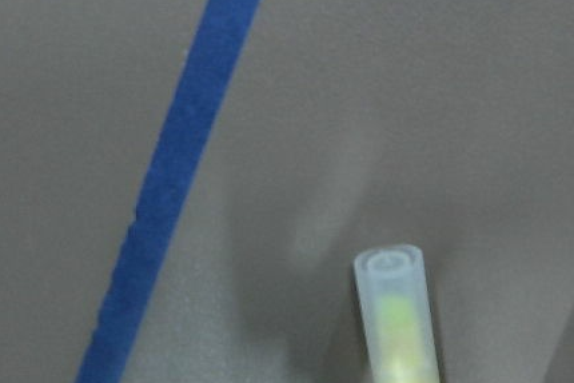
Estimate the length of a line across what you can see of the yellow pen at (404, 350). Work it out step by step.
Real size: about 1.6 cm
Endpoints: (367, 356), (435, 346)
Apparent size = sqrt((435 - 367)^2 + (356 - 346)^2) = 69 px
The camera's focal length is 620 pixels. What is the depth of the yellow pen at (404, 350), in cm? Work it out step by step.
Depth = focal length * real size / apparent size = 620 * 1.6 / 69 = 14.4 cm
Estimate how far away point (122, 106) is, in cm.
13.6
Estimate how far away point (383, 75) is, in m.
0.14
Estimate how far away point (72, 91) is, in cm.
13.5
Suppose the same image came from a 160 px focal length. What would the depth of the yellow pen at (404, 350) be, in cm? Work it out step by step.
Depth = focal length * real size / apparent size = 160 * 1.6 / 69 = 3.7 cm
